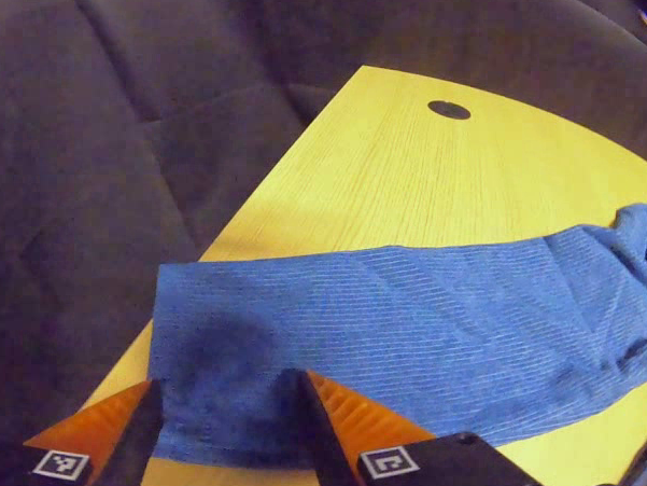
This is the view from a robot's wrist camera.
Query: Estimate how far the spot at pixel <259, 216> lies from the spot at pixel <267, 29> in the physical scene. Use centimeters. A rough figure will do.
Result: approx. 45 cm
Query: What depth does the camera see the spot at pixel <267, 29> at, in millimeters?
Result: approx. 474 mm
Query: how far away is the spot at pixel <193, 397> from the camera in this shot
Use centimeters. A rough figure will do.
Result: approx. 14 cm
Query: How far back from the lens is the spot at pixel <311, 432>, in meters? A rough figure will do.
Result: approx. 0.11 m
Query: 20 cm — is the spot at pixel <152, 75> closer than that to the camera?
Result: no
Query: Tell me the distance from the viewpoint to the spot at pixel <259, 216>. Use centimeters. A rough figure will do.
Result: approx. 24 cm
